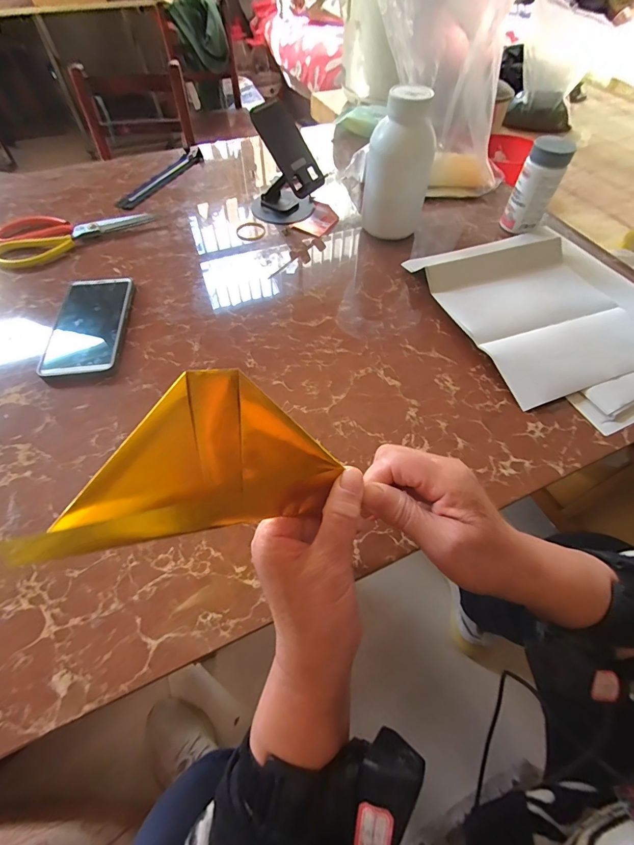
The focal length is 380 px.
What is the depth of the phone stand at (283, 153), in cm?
53.1
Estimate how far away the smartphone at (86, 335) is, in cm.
42.9
